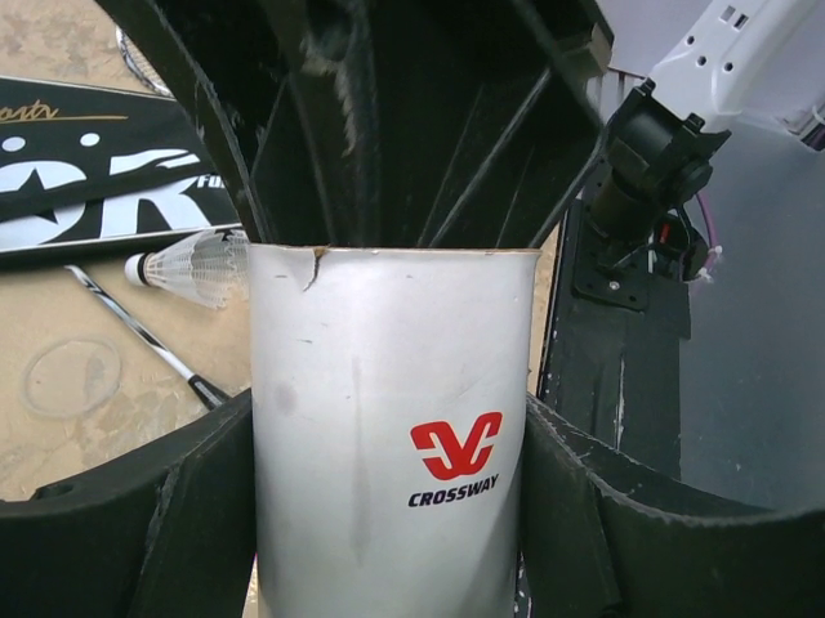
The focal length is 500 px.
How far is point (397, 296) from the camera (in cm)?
8.6
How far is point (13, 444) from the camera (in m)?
0.337
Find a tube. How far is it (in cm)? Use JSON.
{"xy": [387, 451], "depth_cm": 9.1}
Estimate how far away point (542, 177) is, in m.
0.105
